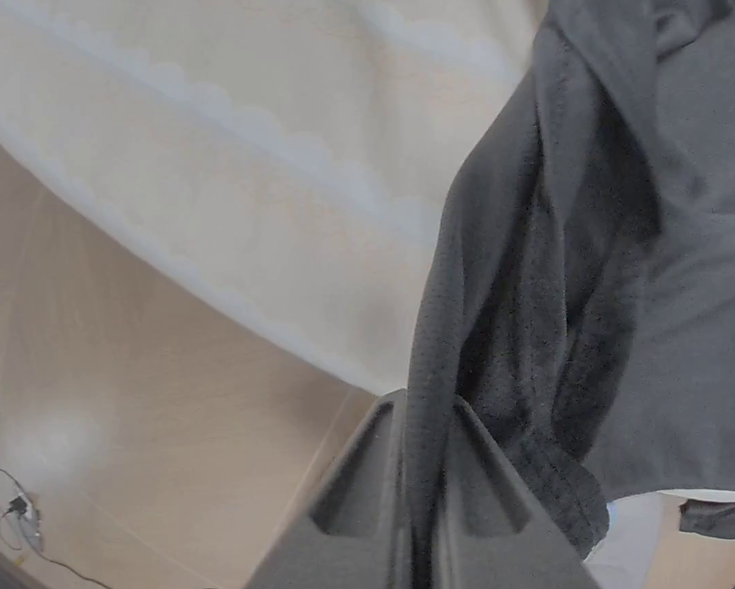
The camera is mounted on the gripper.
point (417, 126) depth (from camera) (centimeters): 13.6
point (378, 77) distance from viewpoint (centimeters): 13.4
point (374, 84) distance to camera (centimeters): 13.5
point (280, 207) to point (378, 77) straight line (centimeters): 7.1
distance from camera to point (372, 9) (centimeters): 12.9
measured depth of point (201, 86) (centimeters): 14.5
